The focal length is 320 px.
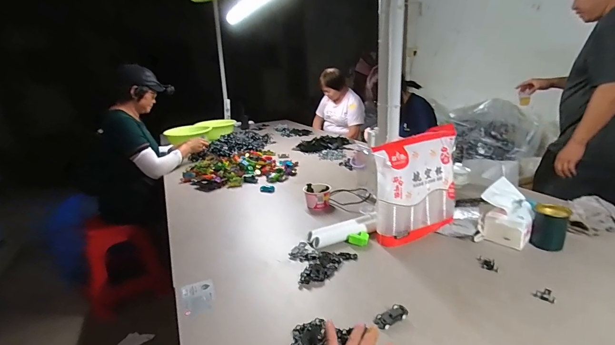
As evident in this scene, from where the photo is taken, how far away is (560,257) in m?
0.765

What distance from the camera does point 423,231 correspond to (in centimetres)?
88.7

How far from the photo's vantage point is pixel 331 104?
2.524m

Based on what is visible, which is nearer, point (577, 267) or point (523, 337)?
point (523, 337)

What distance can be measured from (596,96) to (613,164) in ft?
1.412

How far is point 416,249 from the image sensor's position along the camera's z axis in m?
0.813

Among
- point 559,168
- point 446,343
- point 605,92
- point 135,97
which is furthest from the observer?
point 135,97

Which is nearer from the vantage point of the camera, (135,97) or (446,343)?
(446,343)

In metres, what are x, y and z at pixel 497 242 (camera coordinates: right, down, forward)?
(0.493, 0.183, 0.836)

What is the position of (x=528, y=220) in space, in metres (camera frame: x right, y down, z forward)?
(0.553, 0.120, 0.805)

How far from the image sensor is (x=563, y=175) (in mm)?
1360

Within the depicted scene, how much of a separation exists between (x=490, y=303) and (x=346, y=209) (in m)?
0.500

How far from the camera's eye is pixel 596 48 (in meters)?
1.256

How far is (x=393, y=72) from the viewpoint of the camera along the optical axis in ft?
2.670

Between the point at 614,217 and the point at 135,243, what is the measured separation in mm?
1898

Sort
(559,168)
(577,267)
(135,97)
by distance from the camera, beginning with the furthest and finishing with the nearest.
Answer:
(135,97) > (559,168) > (577,267)

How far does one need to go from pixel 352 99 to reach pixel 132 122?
148.2cm

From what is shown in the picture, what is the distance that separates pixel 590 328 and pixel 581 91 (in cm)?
122.7

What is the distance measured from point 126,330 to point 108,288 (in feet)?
0.763

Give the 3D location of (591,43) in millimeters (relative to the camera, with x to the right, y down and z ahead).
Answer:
(1149, -525, 1301)

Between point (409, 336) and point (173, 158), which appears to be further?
point (173, 158)

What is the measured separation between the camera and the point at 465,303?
2.093ft

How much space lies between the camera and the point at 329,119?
2.513 meters
